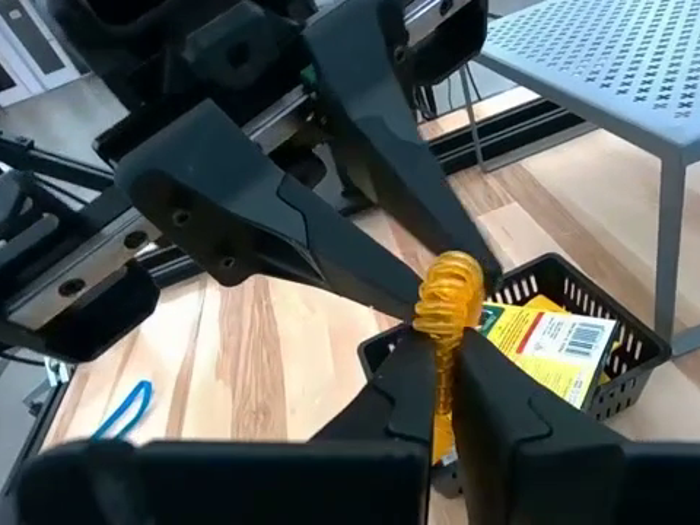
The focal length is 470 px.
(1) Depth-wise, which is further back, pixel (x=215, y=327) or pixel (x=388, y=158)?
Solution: pixel (x=215, y=327)
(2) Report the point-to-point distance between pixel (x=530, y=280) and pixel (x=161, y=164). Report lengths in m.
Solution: 0.274 m
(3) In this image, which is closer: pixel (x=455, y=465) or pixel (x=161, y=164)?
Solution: pixel (x=161, y=164)
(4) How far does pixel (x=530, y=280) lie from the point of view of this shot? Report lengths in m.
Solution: 0.322 m
